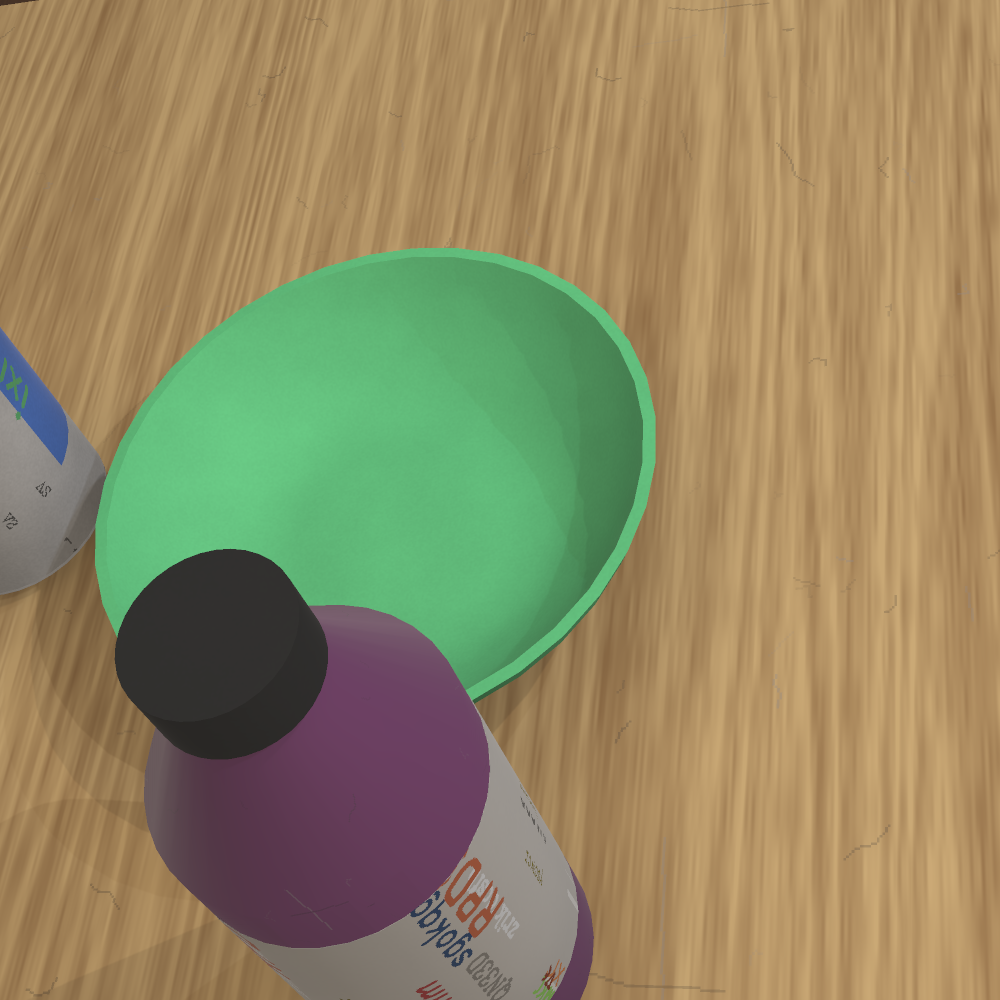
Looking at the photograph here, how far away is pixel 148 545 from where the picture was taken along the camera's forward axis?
1.442 ft

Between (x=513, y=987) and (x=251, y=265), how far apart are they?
0.249 meters

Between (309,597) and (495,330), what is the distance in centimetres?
8.3

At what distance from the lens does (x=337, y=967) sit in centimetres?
30.7

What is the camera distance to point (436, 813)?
0.290 metres

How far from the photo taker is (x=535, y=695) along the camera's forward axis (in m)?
0.411

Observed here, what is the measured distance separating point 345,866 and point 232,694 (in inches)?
1.56

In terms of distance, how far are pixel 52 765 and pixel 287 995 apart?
9.1 centimetres

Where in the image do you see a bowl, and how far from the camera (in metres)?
(400, 453), 0.456 metres

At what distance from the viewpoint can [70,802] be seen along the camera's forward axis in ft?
1.406

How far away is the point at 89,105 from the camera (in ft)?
1.888

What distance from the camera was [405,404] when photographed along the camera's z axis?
1.521ft

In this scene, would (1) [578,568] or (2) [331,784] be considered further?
(1) [578,568]

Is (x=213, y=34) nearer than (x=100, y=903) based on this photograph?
No

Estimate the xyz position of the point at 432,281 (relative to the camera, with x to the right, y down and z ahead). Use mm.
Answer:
(-17, -56, 457)

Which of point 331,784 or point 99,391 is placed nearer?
point 331,784

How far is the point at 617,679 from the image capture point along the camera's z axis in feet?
1.338

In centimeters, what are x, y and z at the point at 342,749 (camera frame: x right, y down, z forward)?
(-2.5, 3.9, 28.0)
